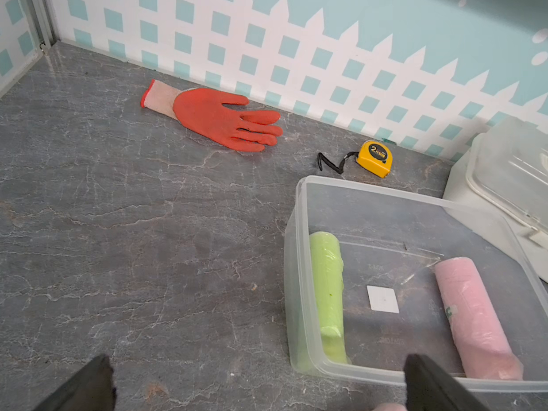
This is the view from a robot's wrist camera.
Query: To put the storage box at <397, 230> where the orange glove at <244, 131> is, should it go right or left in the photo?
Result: left
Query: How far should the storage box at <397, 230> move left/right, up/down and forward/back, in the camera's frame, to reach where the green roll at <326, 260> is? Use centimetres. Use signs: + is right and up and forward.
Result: [-12, -2, -9]
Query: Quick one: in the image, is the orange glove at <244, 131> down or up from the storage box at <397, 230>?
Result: up
